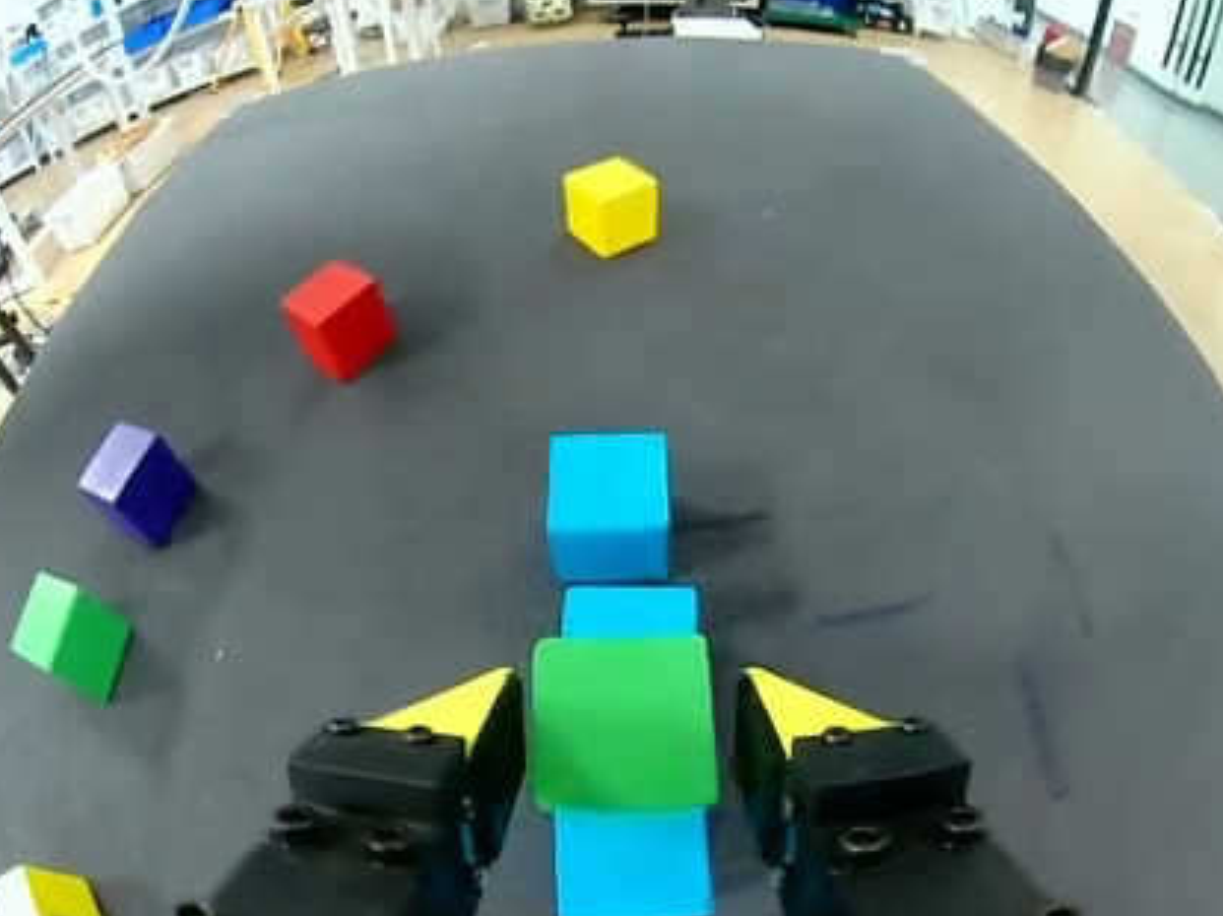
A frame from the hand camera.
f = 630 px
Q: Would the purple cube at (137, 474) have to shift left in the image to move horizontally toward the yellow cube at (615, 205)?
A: No.
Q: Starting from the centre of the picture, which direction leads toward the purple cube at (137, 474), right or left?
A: Left.
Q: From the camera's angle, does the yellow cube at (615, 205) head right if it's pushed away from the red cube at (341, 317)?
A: Yes.
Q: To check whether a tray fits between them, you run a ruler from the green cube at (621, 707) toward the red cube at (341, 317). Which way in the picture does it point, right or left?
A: Left.
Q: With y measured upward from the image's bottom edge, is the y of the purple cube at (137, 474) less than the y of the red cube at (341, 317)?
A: Yes.
